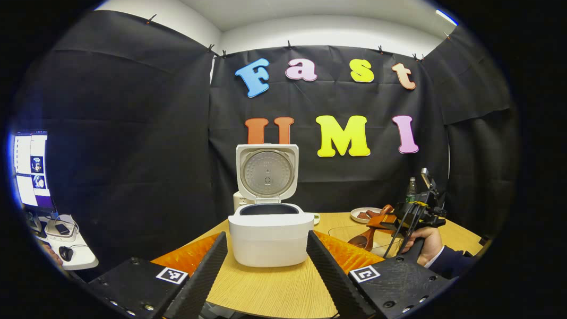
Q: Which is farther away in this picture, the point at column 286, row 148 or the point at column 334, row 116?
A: point at column 334, row 116
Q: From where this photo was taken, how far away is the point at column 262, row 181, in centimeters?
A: 62.1
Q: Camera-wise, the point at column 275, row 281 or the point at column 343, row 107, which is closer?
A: point at column 275, row 281
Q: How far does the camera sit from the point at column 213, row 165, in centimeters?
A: 106.4
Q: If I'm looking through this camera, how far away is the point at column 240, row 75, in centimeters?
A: 108.7
